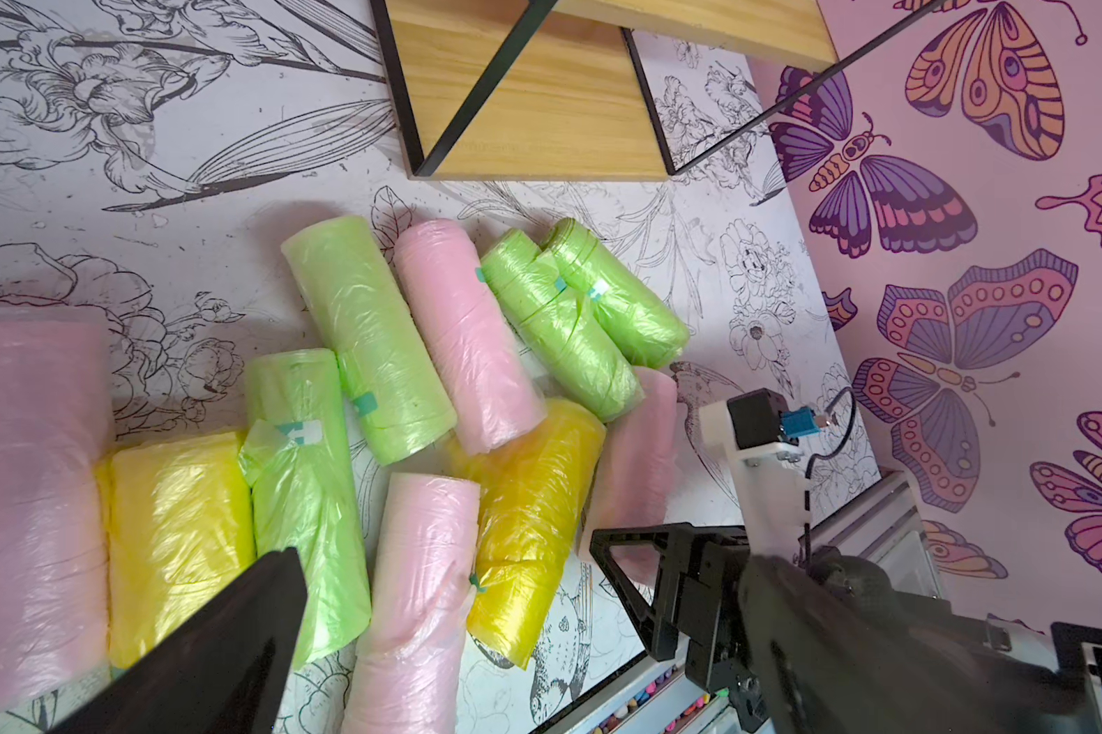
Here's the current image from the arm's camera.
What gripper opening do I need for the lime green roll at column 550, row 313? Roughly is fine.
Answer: Around 2 inches, I'd say.
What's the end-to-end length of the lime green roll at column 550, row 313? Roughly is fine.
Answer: I'd put the lime green roll at column 550, row 313 at 6 inches.
